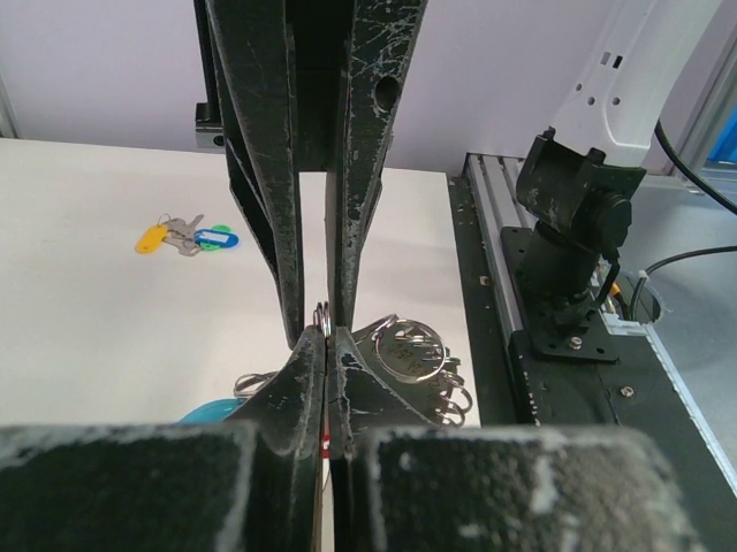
### Which of the spot at column 317, row 421 and the spot at column 249, row 383 is at the front, depth-wise? Use a full sentence.
Between the spot at column 317, row 421 and the spot at column 249, row 383, the one more in the foreground is the spot at column 317, row 421.

### What's the camera's distance to the spot at column 372, row 66? Use a full sentence.
The spot at column 372, row 66 lies at roughly 13.8 centimetres from the camera.

### how far between the spot at column 489, row 237 and the spot at column 426, row 79
Use a full sentence.
The real-world distance between the spot at column 489, row 237 and the spot at column 426, row 79 is approximately 26.1 centimetres.

### I'm trying to tell which is farther from the camera, the spot at column 489, row 237 or the spot at column 337, row 137. Use a full sentence.
Between the spot at column 337, row 137 and the spot at column 489, row 237, the one that lies farther from the camera is the spot at column 489, row 237.

### ok so the spot at column 248, row 69 and the spot at column 426, row 79, which one is further away from the camera in this shot
Use a full sentence.
In this photo, of the spot at column 248, row 69 and the spot at column 426, row 79, the more distant one is the spot at column 426, row 79.

